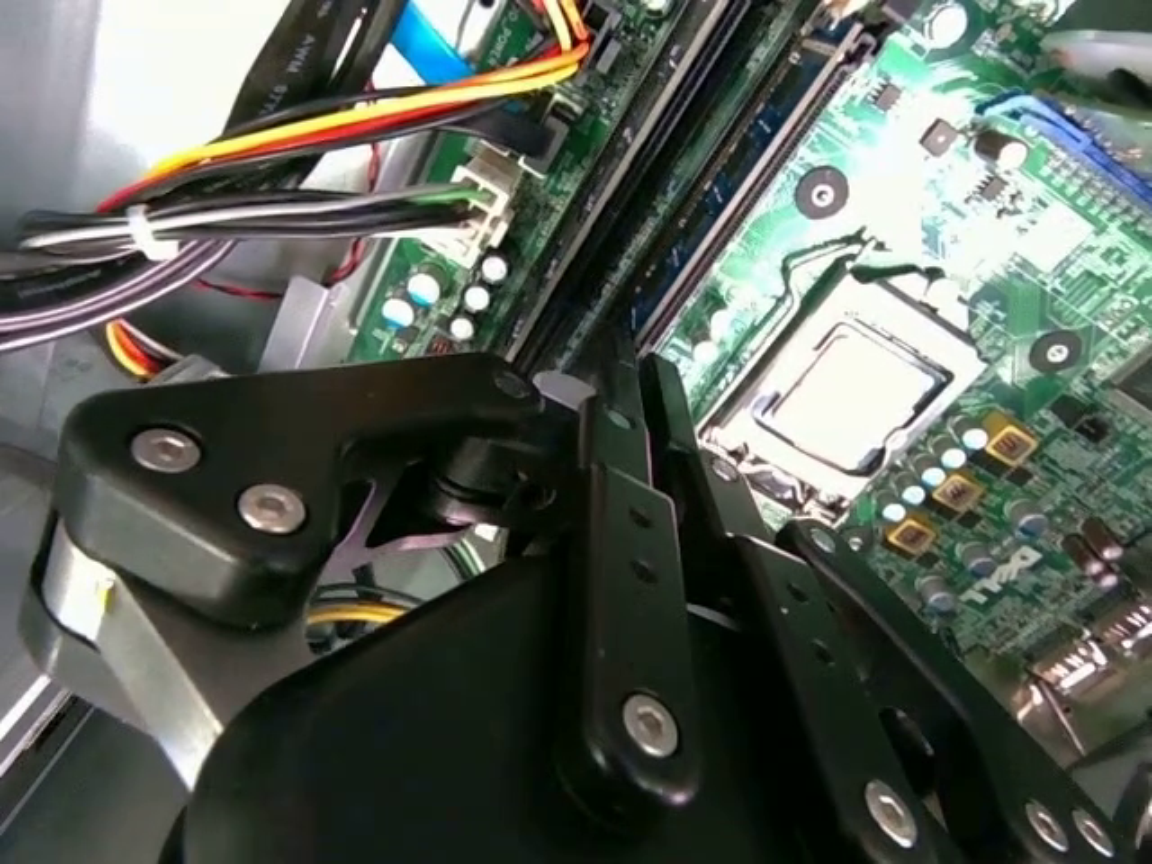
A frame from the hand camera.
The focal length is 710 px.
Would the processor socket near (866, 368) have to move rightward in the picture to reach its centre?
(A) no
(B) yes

(A) no

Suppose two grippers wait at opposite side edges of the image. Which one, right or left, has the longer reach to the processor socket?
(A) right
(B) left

(B) left

